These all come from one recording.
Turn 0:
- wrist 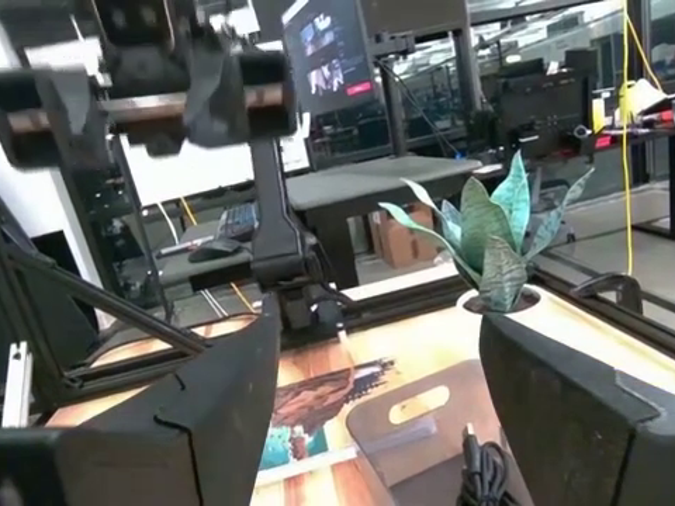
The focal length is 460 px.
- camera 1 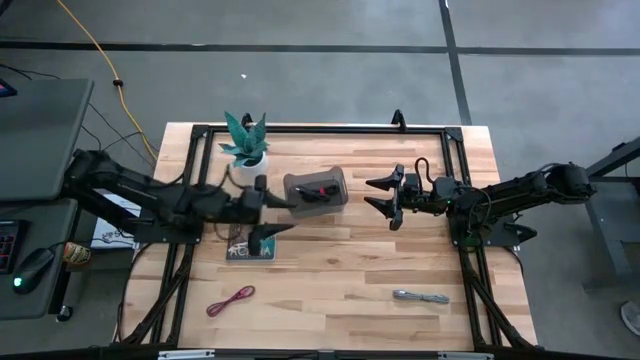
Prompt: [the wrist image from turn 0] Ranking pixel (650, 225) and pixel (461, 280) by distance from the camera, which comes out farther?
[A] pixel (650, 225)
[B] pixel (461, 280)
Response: A

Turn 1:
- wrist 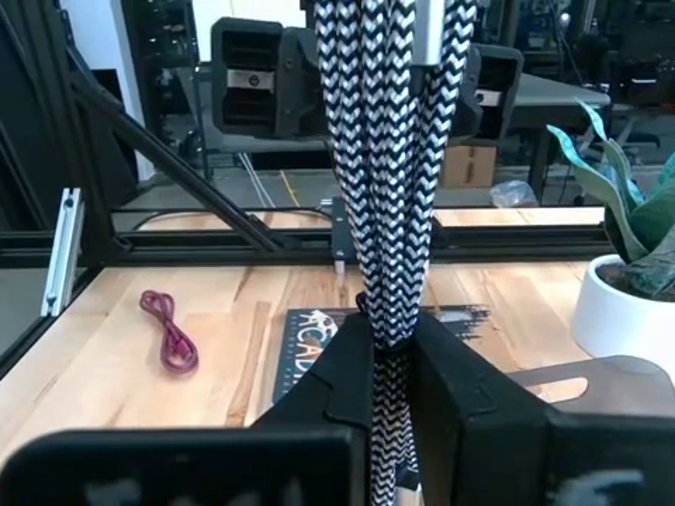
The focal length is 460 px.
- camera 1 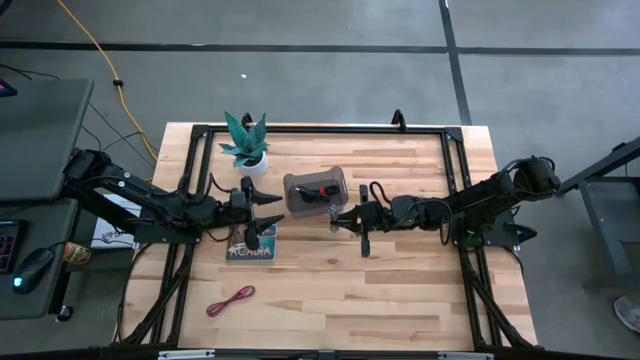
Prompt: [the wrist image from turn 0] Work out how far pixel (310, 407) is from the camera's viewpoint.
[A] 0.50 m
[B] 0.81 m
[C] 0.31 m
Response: A

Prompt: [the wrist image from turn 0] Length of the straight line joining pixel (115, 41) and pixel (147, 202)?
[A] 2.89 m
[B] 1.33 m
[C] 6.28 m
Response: A

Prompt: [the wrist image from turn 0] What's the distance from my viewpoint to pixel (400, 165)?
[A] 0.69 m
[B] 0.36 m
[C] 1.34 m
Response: C

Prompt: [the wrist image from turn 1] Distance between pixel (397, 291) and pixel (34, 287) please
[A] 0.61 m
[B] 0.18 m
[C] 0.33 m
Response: A

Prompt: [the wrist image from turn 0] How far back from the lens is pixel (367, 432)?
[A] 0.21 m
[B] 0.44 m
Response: B

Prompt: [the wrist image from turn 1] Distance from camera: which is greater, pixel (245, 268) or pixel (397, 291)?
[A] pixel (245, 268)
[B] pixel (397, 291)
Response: A

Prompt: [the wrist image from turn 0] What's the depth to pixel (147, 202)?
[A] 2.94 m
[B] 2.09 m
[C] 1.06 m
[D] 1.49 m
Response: A

